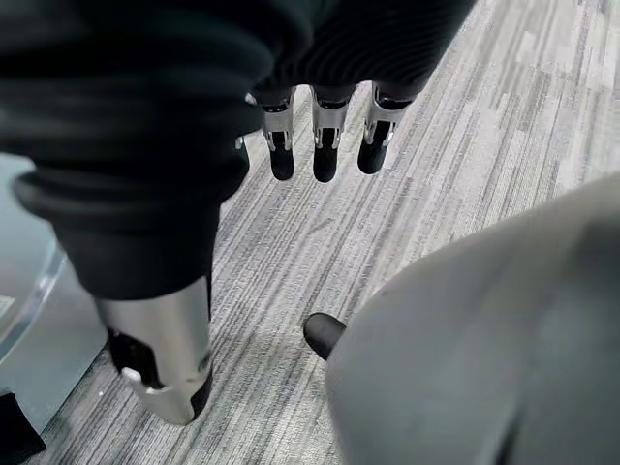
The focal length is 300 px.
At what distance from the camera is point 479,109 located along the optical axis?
69.1 centimetres

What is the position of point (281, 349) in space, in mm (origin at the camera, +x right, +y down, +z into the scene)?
(-21, 174, 521)

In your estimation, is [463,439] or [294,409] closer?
[463,439]

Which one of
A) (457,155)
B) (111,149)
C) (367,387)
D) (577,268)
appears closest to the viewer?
(111,149)

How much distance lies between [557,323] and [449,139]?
64.7 centimetres

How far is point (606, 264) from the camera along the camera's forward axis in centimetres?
11.3

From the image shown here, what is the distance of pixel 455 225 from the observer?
594 mm

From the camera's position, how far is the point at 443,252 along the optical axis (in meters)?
0.135

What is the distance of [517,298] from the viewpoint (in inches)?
3.85

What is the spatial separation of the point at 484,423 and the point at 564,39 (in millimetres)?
1068

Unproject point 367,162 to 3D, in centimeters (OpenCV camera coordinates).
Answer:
(4.5, -5.2, 18.6)

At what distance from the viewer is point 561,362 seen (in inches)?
4.56

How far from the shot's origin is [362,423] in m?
0.126

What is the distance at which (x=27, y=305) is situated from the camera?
0.339 m

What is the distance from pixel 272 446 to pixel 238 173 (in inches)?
20.82

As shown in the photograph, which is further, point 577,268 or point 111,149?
point 577,268

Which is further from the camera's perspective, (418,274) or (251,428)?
(251,428)

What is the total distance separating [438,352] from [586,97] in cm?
94.6

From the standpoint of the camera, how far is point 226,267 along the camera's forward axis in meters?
0.573

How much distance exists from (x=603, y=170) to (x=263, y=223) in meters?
0.719

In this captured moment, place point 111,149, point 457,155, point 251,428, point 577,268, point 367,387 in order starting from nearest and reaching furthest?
point 111,149 < point 577,268 < point 367,387 < point 251,428 < point 457,155

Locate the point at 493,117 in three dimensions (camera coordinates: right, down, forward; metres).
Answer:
(0.446, -0.289, 0.682)
